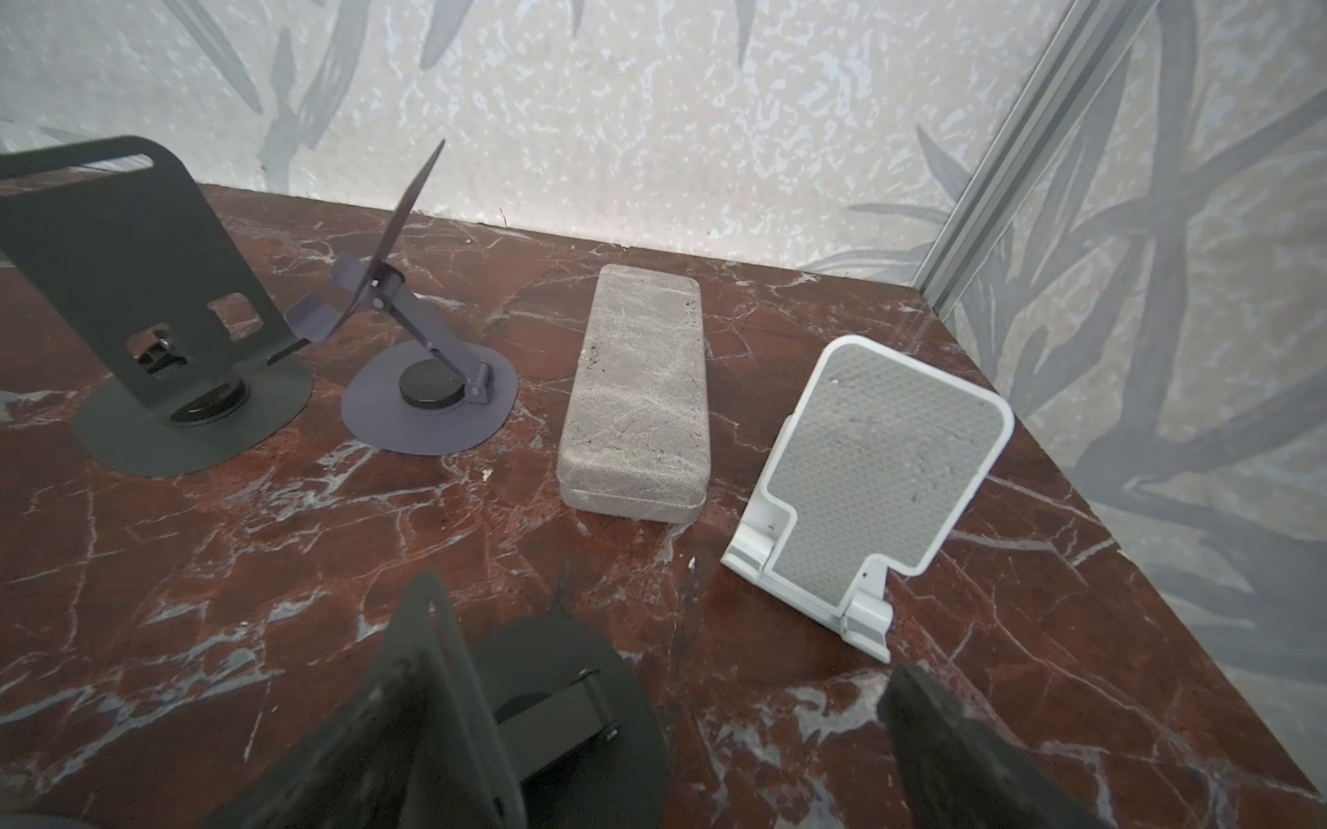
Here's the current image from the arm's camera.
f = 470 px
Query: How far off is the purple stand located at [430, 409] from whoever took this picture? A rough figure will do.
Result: around 0.24 metres
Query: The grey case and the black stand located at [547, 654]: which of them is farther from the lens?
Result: the grey case
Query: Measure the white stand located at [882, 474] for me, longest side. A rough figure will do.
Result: around 0.10 metres
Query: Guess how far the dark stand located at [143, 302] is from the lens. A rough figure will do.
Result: around 0.17 metres
